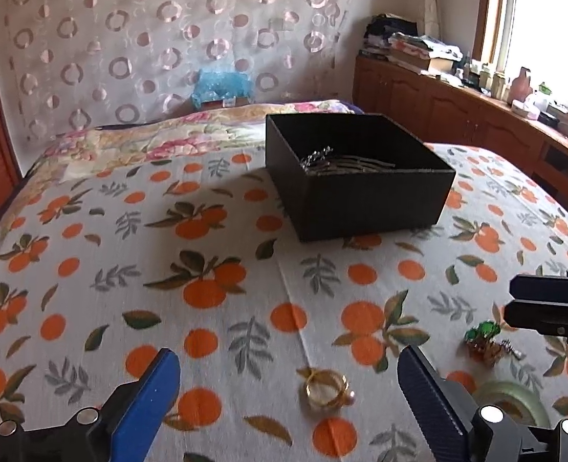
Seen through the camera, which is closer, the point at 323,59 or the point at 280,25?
the point at 280,25

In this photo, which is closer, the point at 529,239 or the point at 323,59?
the point at 529,239

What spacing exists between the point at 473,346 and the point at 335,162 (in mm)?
189

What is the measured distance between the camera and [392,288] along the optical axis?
198 mm

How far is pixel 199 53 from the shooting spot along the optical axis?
173.0 centimetres

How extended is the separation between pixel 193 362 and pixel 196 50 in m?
2.045

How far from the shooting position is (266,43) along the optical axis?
1.810m

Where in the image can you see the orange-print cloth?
(239, 307)

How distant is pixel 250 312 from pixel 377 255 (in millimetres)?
102

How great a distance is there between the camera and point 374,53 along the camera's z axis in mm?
1906

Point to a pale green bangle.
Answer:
(512, 397)

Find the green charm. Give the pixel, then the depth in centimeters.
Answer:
[487, 332], 16.0 centimeters

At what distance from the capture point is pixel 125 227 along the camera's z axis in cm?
23.9

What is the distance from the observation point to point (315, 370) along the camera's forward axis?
0.151m

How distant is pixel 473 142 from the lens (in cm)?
131.1

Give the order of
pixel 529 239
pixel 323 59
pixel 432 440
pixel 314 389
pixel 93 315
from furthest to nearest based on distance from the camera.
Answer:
pixel 323 59, pixel 529 239, pixel 93 315, pixel 314 389, pixel 432 440

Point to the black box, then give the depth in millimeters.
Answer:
[362,205], 218 millimeters

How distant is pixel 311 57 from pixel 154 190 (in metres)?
2.031

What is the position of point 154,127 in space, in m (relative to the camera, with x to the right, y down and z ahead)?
(-0.552, -0.458, 1.230)

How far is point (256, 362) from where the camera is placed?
15.4cm

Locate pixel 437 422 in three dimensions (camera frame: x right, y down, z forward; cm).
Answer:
(4.4, 5.4, 7.0)

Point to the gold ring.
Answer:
(325,392)

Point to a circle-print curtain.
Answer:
(167, 20)
